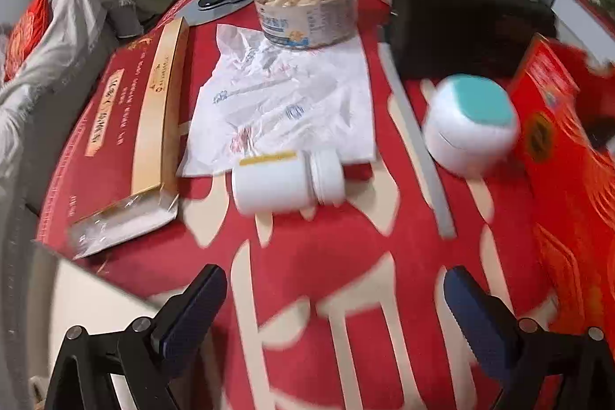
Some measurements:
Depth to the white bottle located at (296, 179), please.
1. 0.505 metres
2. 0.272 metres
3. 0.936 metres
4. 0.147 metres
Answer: 4
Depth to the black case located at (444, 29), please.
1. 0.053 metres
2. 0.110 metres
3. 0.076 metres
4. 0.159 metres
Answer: 4
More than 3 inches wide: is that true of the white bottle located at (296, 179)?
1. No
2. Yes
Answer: 1
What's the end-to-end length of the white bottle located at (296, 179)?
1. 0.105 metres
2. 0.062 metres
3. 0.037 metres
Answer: 2
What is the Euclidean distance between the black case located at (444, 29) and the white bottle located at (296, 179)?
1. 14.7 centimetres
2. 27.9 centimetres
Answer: 1
